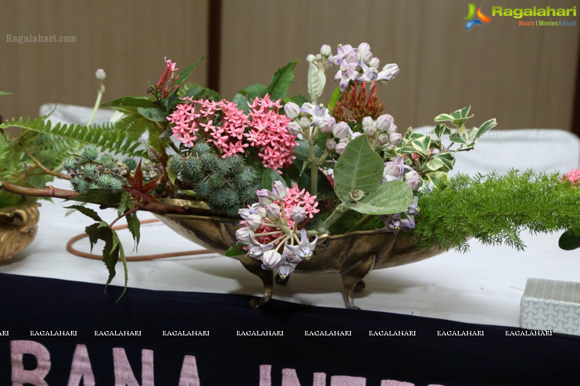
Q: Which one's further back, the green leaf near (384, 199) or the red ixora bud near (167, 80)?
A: The red ixora bud
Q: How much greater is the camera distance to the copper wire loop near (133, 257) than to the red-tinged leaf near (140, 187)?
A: 264 millimetres
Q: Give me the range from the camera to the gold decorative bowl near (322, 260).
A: 941 millimetres
